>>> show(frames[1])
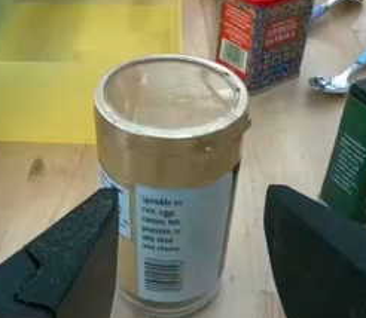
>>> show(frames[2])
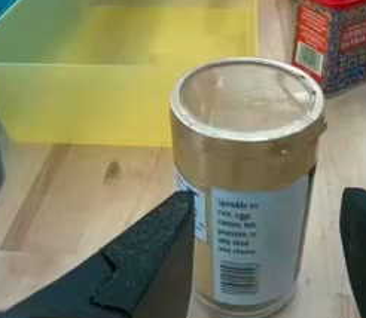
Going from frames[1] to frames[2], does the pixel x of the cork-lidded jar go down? no
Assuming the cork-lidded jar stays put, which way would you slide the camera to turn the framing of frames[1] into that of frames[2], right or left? left
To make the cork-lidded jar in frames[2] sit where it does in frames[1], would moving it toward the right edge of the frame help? no
